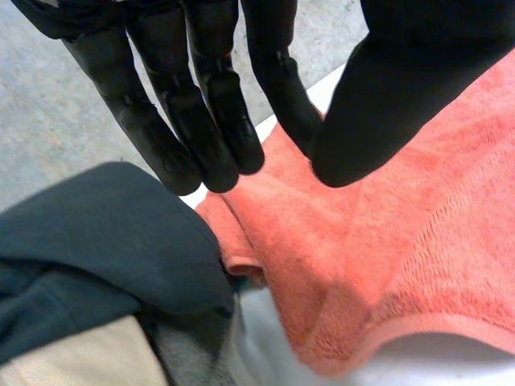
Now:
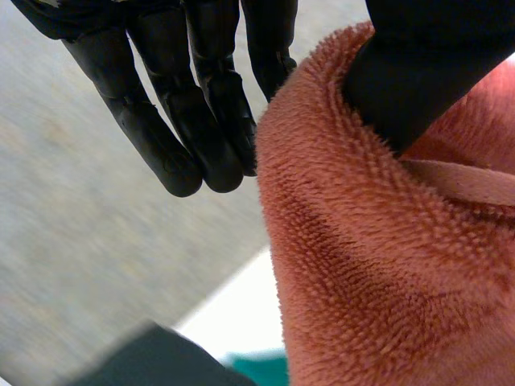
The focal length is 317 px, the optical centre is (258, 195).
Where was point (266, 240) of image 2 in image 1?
hidden
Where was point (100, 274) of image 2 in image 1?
[5, 163]
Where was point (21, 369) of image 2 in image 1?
out of view
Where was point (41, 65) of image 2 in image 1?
out of view
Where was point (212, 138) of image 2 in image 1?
moved
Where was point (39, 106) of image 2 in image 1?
out of view
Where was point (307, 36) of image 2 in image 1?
out of view
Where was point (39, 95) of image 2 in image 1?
out of view
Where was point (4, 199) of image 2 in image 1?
out of view
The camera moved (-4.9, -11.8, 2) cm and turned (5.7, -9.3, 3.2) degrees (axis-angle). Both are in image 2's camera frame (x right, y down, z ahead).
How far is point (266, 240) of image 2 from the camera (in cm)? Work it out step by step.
In image 1: hidden, so can't triangulate
Depth ≈ 64.7 cm
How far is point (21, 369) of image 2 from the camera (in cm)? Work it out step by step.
In image 1: out of view, so can't triangulate
Depth ≈ 53.6 cm
